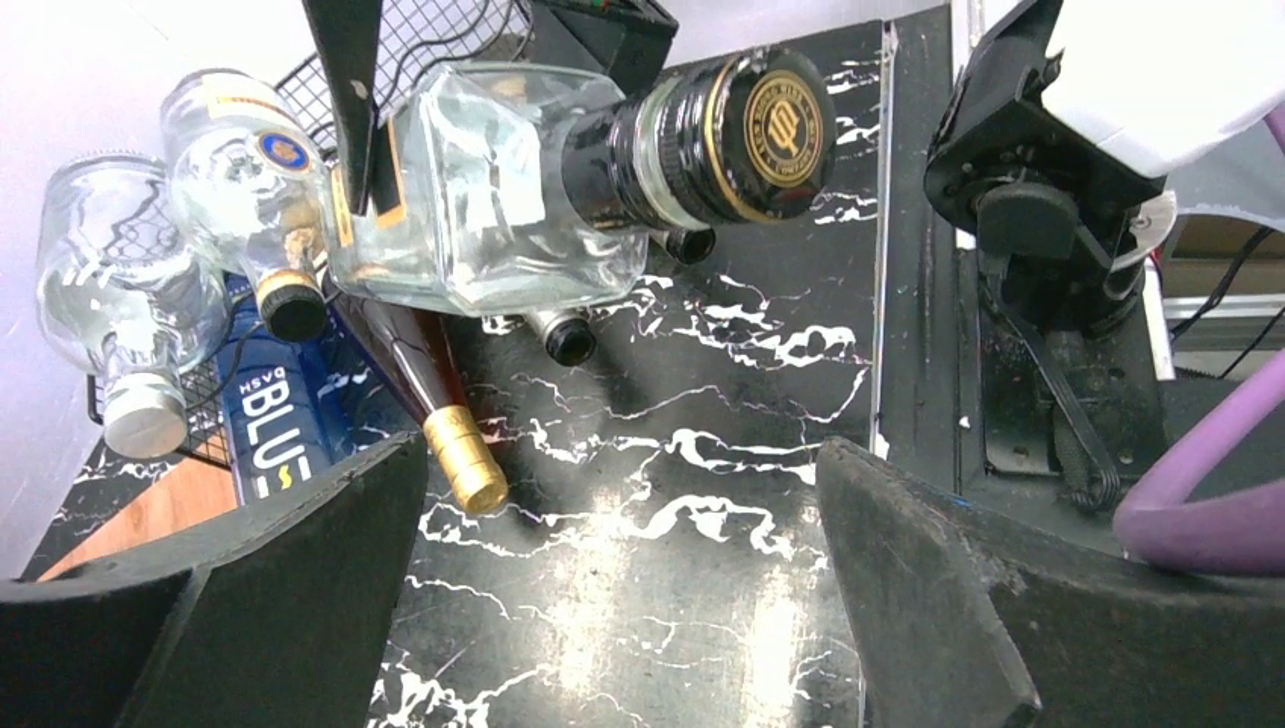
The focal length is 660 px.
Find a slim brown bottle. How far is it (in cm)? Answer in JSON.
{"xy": [399, 332], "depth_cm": 43.1}
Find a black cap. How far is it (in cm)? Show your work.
Pixel: (291, 307)
Edges: (293, 284), (293, 342)
Size in the image = 342 - 284 = 58 px
Physical size ≈ 2.8 cm
Distance = focal length · physical size / size in the image = 660 · 2.8 / 58 = 31.9 cm
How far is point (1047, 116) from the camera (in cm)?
21.6
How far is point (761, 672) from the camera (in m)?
0.305
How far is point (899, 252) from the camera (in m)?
0.388
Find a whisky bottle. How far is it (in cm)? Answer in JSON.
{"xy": [537, 167], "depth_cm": 15.1}
